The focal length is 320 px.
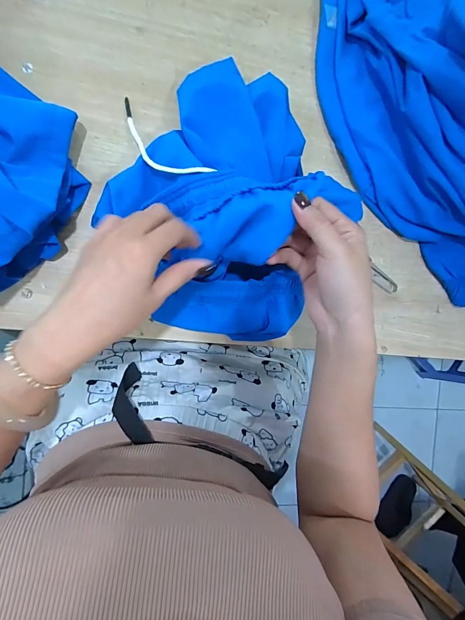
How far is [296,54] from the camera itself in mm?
416

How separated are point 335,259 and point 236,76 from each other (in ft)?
0.88

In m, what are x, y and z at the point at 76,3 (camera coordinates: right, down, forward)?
(-0.182, -0.357, 0.373)

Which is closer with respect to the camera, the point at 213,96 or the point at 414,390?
the point at 213,96

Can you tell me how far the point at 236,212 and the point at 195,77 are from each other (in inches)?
7.66

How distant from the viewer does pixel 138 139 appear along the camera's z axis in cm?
37.3

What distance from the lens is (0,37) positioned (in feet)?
1.19

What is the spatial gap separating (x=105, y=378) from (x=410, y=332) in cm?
42.5

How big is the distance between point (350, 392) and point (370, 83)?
0.40 m

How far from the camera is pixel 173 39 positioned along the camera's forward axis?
394 mm

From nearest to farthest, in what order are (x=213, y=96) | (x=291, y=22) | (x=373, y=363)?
(x=373, y=363), (x=213, y=96), (x=291, y=22)

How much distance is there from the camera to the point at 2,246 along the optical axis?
30.7cm

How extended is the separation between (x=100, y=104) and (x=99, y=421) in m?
0.37

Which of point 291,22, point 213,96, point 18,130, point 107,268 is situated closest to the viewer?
point 107,268

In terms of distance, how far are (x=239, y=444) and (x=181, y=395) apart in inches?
3.48

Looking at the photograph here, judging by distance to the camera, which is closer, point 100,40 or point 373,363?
point 373,363

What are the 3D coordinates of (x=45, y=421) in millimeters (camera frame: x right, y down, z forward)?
(-155, 93, 265)

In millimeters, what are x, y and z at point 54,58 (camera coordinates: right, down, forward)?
(-209, -294, 375)

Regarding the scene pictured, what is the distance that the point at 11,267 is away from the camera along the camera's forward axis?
34.6 centimetres

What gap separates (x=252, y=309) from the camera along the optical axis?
38.1 centimetres

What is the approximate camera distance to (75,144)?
37.8 cm

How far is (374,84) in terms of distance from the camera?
0.41 m

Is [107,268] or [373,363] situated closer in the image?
[107,268]
